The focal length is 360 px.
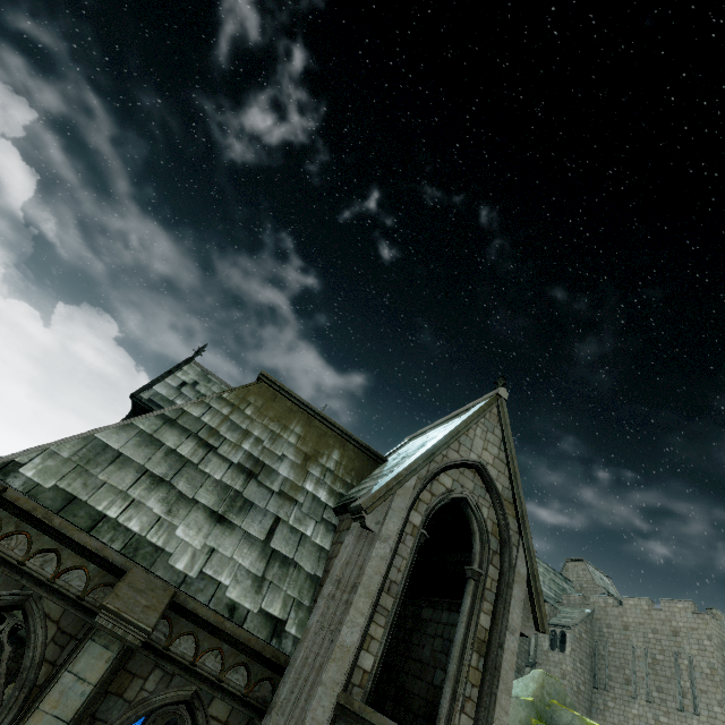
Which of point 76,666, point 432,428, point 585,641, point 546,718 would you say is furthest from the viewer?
point 585,641

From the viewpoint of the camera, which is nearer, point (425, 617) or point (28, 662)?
point (28, 662)

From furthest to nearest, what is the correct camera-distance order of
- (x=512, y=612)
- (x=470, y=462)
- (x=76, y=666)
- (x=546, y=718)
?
(x=546, y=718), (x=470, y=462), (x=512, y=612), (x=76, y=666)

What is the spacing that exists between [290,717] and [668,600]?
38916 millimetres

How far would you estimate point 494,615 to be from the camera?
834 cm

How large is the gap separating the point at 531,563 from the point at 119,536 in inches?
366

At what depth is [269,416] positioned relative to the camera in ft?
36.8

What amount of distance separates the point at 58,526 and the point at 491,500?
947 cm

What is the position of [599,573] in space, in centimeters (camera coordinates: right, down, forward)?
(2907, 2588, 4441)

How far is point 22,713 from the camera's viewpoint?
5.21 meters

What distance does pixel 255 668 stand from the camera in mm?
6621

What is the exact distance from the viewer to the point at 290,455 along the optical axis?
10.6 m

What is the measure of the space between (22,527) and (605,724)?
42.1 meters

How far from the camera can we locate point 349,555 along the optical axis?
7.66 meters

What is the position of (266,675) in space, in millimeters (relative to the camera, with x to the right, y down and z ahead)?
(-1756, 5745, 6648)

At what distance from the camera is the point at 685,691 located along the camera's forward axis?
86.0 feet

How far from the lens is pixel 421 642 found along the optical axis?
33.0 feet

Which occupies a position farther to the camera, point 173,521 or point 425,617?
point 425,617

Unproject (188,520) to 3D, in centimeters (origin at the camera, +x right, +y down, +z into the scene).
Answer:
(-368, 334, 766)

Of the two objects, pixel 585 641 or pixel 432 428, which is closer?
pixel 432 428

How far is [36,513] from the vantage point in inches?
243

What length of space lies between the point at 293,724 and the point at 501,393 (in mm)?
9205

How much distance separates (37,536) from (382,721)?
6.74 metres
